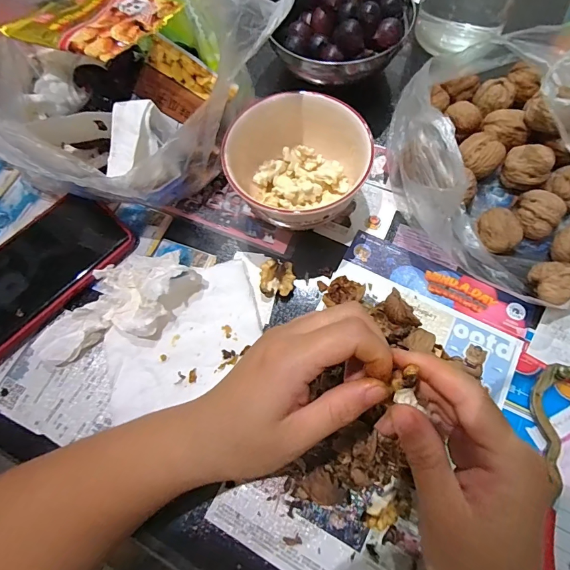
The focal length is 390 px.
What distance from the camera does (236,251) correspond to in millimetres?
339

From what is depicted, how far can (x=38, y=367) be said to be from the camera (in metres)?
0.313

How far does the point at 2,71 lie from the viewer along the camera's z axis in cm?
28.4

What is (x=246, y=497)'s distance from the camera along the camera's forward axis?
0.271 m

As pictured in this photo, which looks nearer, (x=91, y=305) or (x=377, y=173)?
(x=91, y=305)

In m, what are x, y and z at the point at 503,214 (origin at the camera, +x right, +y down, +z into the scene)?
(0.171, -0.055, 0.297)

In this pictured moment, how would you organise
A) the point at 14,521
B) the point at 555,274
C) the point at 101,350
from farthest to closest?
the point at 101,350 → the point at 555,274 → the point at 14,521

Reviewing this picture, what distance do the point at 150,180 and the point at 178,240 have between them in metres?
0.080

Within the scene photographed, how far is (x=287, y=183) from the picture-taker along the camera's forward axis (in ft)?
1.082

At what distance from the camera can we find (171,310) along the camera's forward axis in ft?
1.030

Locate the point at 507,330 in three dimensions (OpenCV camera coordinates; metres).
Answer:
(0.175, 0.036, 0.301)

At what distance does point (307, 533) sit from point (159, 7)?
1.282 feet

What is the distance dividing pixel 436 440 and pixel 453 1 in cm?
40.3

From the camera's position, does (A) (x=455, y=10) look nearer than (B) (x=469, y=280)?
No

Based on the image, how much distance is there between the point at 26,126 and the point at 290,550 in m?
0.343

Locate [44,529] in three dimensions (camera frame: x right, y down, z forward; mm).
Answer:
(-131, 133, 218)

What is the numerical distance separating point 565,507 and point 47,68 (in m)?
0.516

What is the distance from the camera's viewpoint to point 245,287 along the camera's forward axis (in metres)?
0.320

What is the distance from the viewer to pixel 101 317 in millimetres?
309

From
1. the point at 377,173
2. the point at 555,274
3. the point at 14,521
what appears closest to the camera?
the point at 14,521

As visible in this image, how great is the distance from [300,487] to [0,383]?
243 millimetres

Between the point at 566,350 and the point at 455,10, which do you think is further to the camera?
the point at 455,10

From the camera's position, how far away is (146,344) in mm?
311
